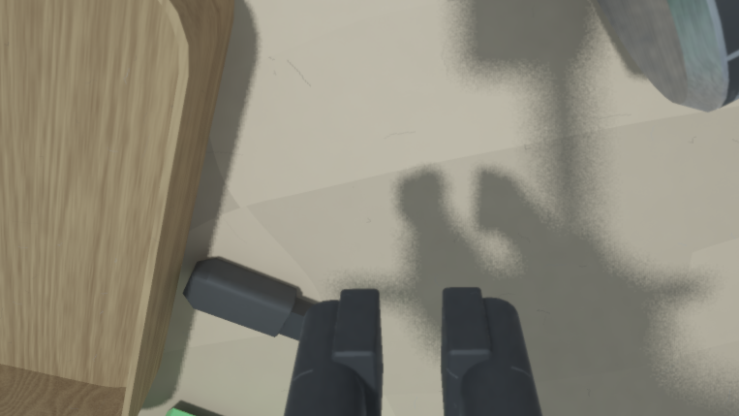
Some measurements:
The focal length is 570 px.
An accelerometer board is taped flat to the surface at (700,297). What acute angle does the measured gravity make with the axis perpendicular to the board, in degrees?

about 0 degrees

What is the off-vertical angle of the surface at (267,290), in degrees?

about 2 degrees

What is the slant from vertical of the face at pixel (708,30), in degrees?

about 43 degrees

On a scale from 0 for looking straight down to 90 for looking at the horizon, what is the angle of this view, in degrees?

about 36 degrees

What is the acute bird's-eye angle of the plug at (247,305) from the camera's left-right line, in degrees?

about 27 degrees

